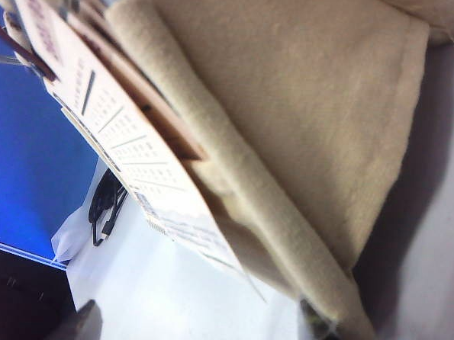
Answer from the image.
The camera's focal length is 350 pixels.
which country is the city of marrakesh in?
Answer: marrakesh is in morocco.
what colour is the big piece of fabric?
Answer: beige
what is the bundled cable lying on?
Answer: a white surface
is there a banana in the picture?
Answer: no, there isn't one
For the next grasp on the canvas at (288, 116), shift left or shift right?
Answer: right
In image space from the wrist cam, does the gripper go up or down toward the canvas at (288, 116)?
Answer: up
